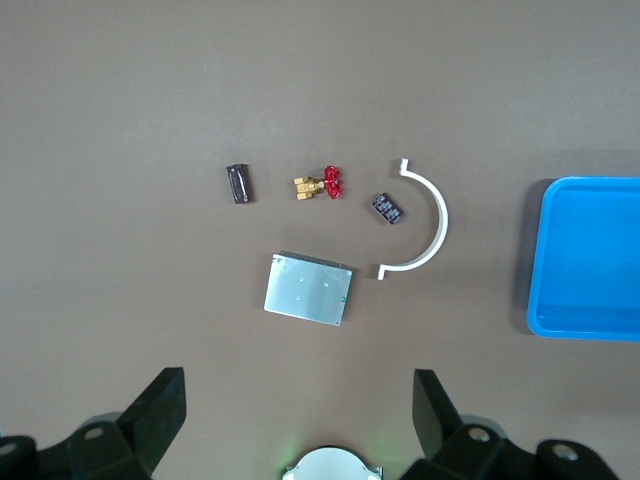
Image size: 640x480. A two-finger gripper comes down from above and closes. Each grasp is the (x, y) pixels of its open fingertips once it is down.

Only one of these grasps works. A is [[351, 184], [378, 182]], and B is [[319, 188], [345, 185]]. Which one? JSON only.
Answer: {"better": "B", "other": "misses"}

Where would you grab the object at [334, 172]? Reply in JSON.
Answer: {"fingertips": [[318, 183], [345, 180]]}

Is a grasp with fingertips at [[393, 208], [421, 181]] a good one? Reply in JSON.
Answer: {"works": false, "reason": "finger_hits_object"}

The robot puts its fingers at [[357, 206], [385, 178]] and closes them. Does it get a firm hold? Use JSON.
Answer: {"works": false, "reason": "slips"}

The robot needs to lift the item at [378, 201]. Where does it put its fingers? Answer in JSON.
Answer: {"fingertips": [[375, 217], [396, 197]]}

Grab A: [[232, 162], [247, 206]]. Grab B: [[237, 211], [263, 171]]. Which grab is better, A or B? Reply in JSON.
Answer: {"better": "A", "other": "slips"}

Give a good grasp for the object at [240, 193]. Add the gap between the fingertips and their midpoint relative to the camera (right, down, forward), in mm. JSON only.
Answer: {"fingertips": [[227, 186], [254, 180]], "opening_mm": 46, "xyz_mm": [-136, -100, 639]}

